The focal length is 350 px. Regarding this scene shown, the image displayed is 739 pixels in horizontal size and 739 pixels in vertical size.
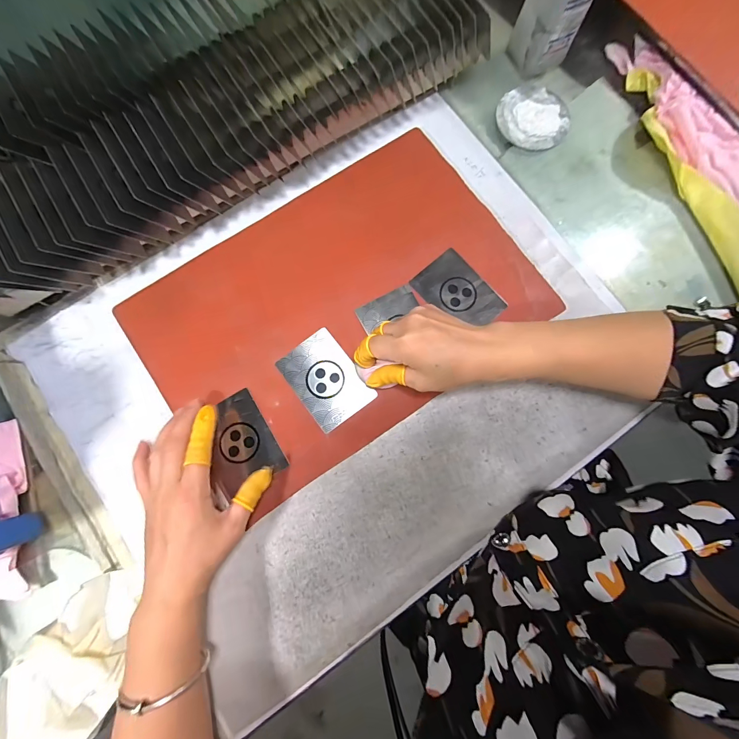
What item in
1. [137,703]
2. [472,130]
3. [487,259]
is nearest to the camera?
[137,703]

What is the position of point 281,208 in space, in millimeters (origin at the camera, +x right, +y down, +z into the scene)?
(-97, -178, 384)

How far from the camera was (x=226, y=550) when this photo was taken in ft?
0.92

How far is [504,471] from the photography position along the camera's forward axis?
0.34m

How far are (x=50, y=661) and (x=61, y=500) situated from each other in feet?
0.43

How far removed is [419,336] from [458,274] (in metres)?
0.13

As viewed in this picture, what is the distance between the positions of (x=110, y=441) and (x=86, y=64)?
0.34 meters

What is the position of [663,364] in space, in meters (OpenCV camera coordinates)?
(0.222, -0.004, 0.261)

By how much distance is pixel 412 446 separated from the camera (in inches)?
13.43

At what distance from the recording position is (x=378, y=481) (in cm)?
33.4

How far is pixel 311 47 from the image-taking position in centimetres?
41.2

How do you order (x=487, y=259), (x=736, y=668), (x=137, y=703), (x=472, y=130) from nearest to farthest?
(x=736, y=668) → (x=137, y=703) → (x=487, y=259) → (x=472, y=130)

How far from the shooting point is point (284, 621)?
312mm

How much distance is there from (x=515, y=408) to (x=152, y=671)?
0.36m

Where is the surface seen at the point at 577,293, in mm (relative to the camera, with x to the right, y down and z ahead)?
(224, -82, 373)

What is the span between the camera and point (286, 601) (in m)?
0.32

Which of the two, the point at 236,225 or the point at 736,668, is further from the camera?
the point at 236,225

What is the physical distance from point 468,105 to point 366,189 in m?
0.18

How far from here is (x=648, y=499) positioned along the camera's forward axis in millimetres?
217

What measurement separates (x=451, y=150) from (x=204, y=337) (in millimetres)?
347

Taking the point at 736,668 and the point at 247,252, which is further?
the point at 247,252

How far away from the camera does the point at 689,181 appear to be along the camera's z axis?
38.6 cm

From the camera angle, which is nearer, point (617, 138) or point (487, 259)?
point (487, 259)
